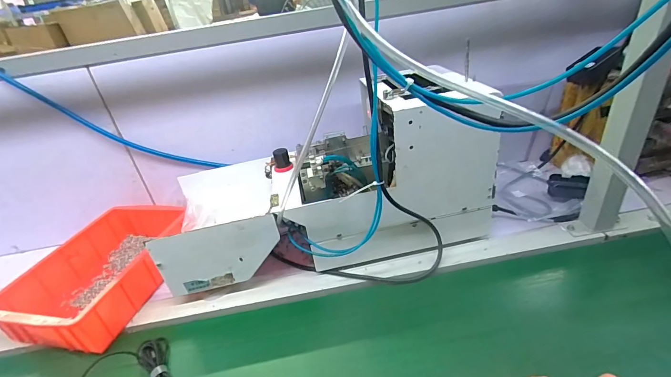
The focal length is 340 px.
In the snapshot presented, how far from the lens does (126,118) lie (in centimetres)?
69.6

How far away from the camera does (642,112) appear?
519 millimetres

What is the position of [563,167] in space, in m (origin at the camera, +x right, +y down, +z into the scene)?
(0.514, -0.047, 0.773)

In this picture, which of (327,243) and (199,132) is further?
(199,132)

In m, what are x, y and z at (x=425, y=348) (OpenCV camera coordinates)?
(0.128, 0.227, 0.486)

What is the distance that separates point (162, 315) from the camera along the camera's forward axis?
58.1 cm

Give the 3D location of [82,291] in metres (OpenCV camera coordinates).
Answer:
(-0.488, 0.198, 0.660)

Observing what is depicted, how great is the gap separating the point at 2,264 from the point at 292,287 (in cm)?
73.0

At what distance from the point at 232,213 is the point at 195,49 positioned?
0.341m

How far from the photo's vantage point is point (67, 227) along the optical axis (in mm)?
805

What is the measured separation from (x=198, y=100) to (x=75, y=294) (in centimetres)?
44.3

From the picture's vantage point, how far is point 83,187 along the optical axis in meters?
0.765

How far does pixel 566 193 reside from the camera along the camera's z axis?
71.6 cm

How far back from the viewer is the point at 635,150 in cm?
55.9

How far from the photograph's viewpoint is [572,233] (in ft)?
2.046

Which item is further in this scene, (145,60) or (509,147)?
(509,147)

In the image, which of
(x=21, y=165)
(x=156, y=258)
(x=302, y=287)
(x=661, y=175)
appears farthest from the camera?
(x=661, y=175)

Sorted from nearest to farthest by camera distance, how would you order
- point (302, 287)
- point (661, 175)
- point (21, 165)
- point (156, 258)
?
point (156, 258) < point (302, 287) < point (21, 165) < point (661, 175)

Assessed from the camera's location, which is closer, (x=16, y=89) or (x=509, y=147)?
(x=16, y=89)

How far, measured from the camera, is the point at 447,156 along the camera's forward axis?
54.0 centimetres

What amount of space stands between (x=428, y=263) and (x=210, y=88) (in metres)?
0.545

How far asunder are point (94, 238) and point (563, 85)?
3.493 feet

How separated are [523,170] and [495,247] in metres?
0.298
